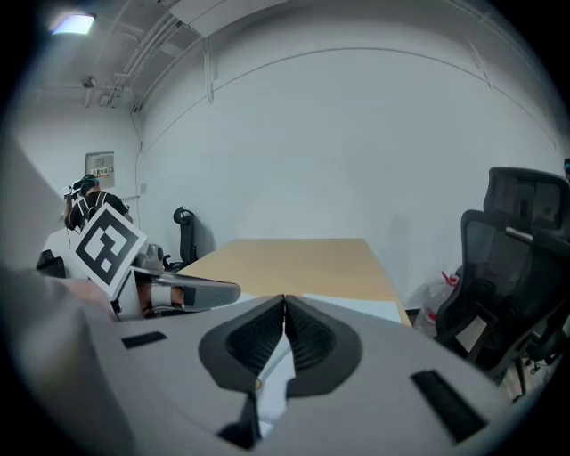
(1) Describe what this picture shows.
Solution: A wide-angle view past a gripper's dark fingers shows a light wooden table against a white wall, with a black mesh office chair on the right and a person wearing a headset beside a black-and-white square marker on the left.
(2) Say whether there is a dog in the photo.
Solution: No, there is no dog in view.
(3) depth from camera for the surface at 205,250
Solution: I'd say 1.267 meters.
(4) Let me know the depth of the table located at 303,257.
Solution: It's 0.673 meters away.
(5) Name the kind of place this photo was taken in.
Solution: An indoor room with white walls
